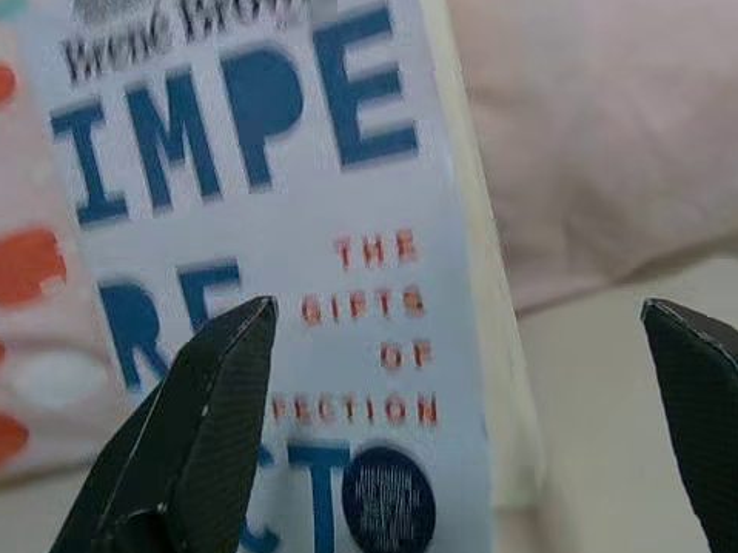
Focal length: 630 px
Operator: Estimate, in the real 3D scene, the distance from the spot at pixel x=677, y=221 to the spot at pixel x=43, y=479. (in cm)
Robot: Close to 28.8 centimetres.
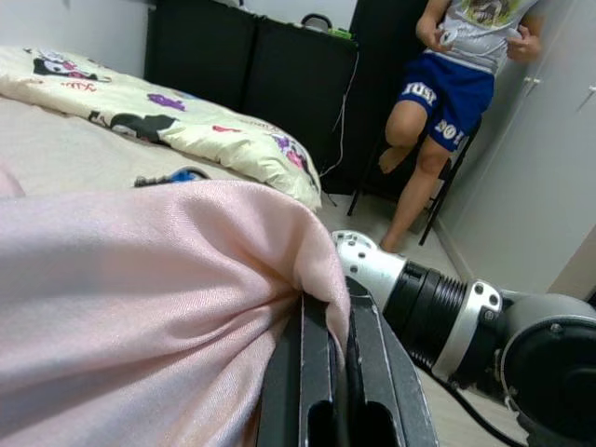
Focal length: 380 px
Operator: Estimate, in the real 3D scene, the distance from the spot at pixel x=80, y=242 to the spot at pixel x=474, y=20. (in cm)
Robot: Close to 147.2 centimetres.
